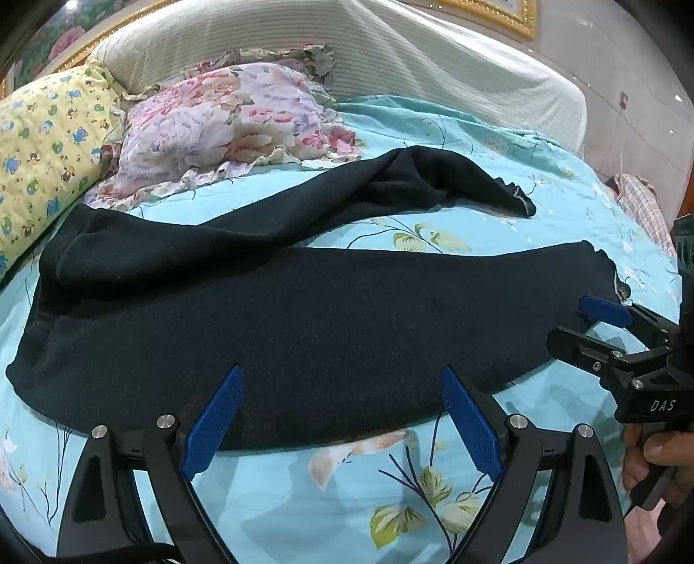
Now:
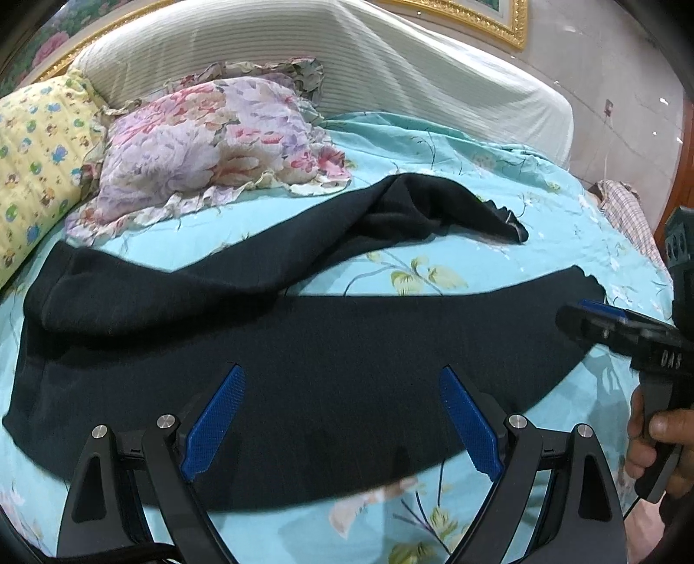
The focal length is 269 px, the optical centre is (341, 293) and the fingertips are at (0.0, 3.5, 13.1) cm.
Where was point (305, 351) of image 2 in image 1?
[302, 296]
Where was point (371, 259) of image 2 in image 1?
[375, 222]
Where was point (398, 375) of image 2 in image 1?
[394, 324]
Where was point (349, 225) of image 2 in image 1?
[354, 189]
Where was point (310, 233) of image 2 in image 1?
[315, 194]
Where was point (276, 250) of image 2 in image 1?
[281, 206]
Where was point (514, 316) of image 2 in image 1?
[518, 280]
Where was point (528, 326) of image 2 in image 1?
[532, 291]
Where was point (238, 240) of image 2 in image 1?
[247, 204]
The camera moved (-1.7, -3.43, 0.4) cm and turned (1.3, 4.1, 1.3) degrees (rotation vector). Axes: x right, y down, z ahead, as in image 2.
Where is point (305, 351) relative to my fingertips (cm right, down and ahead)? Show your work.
In image 1: (302, 296)
Lens distortion: small
Corrected for the turn = (302, 296) rotated by (-1.3, -4.1, -1.3) degrees = (282, 303)
Disparity in y = 303 − 351 = -48 px
Pixels from centre = 303 − 293 = 10 px
Depth = (focal length × move down − pixels from centre × move ahead) / disparity = (269 × (-3.43) − 10 × 0.4) / (-48) = (-922.67 − 4) / (-48) = -926.67 / (-48) = 19.3 cm
Right of the camera = (x − centre x) × depth / focal length = (305 − 341) × 19.3 / 269 = -2.6 cm
Down from the camera = (y − centre y) × depth / focal length = (351 − 293) × 19.3 / 269 = 4.2 cm
Offset = (right, down, depth) − fingertips = (-2.6, 4.2, 19.3) − (0.0, 3.5, 13.1) = (-2.6, 0.7, 6.2) cm
Between the fingers? no
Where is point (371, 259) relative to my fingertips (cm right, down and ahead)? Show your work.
In image 1: (375, 222)
Lens distortion: small
Corrected for the turn = (375, 222) rotated by (-1.3, -4.1, -1.3) degrees = (354, 228)
Disparity in y = 228 − 259 = -31 px
Pixels from centre = 228 − 293 = -65 px
Depth = (focal length × move down − pixels from centre × move ahead) / disparity = (269 × (-3.43) − (-65) × 0.4) / (-31) = (-922.67 − (-26)) / (-31) = -896.67 / (-31) = 28.9 cm
Right of the camera = (x − centre x) × depth / focal length = (371 − 341) × 28.9 / 269 = 3.2 cm
Down from the camera = (y − centre y) × depth / focal length = (259 − 293) × 28.9 / 269 = -3.7 cm
Offset = (right, down, depth) − fingertips = (3.2, -3.7, 28.9) − (0.0, 3.5, 13.1) = (3.2, -7.2, 15.8) cm
Between the fingers? no
